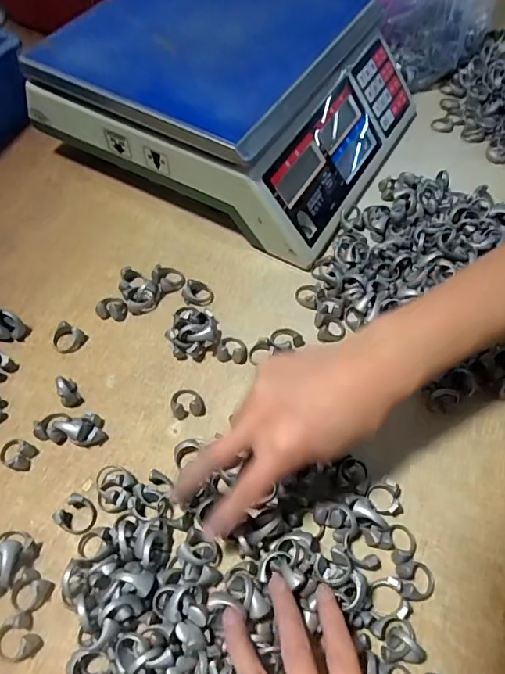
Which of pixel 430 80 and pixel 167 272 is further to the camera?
pixel 430 80

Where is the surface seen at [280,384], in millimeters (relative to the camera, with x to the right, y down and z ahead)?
(16, 28, 280)

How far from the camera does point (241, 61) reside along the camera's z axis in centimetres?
45.8

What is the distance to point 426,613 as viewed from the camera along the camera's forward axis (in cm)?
29.3

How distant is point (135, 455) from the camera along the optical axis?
34.8 centimetres

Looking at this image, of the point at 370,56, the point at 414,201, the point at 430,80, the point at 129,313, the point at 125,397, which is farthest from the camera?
the point at 430,80

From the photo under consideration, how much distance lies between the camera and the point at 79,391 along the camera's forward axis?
1.232ft

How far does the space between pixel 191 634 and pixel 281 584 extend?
0.058 meters

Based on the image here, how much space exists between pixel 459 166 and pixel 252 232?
0.870 ft

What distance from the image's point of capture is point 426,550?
0.314 meters

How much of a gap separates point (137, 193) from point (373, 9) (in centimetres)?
31.3

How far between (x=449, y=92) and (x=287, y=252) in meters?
0.355

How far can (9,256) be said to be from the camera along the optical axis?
1.443 ft

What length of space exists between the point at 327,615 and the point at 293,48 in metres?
0.465

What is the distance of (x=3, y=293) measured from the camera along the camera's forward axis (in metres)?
0.422

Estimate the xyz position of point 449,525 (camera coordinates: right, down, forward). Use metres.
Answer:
(0.136, 0.131, 0.324)

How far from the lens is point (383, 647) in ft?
0.918

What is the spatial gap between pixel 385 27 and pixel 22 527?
2.085ft

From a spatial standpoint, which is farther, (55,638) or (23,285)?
(23,285)

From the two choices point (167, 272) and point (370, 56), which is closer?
point (167, 272)

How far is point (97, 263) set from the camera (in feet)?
1.468

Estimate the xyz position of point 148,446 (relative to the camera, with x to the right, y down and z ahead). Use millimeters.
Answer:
(-76, 80, 352)

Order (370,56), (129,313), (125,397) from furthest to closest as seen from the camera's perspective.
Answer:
1. (370,56)
2. (129,313)
3. (125,397)
